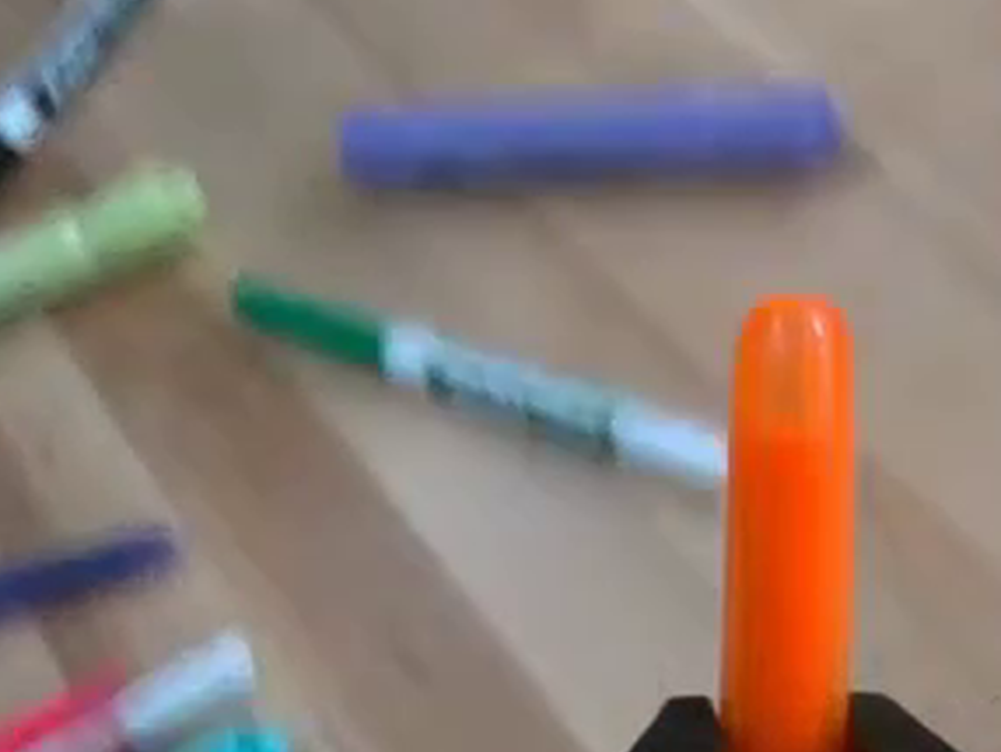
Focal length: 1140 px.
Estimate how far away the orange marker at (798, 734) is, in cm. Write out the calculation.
Real size ≈ 1.0 cm
Endpoints: (722, 733), (844, 736)
Size in pixels = √((844 − 722)² + (736 − 733)²) = 122 px
Distance from the camera = focal length × real size ÷ size in pixels = 1140 × 1.0 ÷ 122 = 9.3 cm
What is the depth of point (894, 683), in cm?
23.2
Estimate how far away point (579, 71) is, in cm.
28.6
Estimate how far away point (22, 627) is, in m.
0.277
